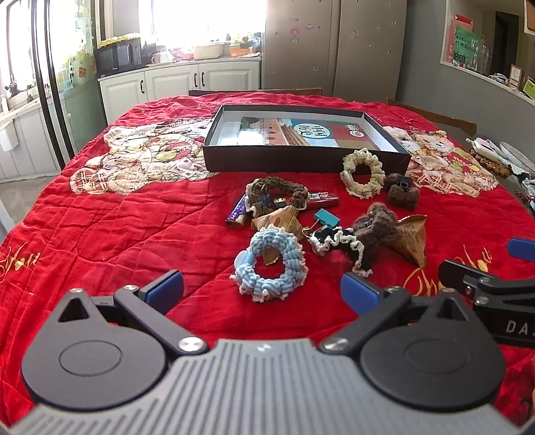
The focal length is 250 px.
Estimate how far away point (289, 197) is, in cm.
29.7
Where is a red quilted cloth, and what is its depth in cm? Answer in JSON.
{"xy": [99, 243], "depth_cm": 24.2}
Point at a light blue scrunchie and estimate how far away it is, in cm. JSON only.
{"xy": [264, 289], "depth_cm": 18.9}
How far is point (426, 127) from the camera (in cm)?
57.9
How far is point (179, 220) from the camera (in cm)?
27.8
